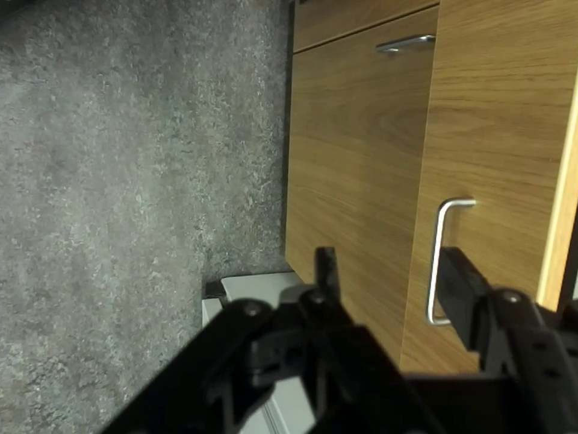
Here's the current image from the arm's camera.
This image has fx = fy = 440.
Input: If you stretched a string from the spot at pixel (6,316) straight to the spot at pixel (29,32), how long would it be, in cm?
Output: 61.2 cm
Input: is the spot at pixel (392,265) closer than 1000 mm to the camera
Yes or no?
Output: Yes
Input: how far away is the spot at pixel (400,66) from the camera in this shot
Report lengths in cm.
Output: 51.9 cm
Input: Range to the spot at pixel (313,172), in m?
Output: 0.843 m
